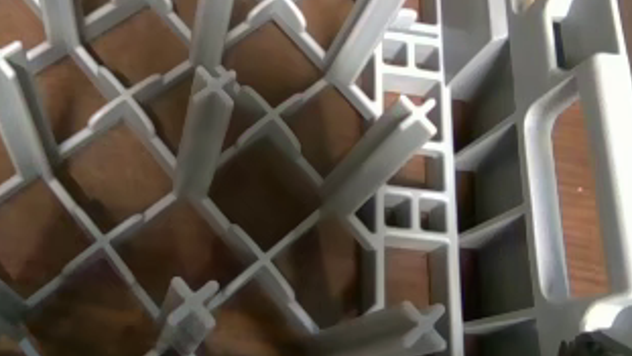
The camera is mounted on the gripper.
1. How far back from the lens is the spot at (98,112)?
around 24.9 cm
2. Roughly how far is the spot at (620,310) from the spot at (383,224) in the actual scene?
around 9.2 cm
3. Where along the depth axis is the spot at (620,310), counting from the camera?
around 17.4 cm
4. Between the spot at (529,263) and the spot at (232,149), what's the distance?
around 10.9 cm
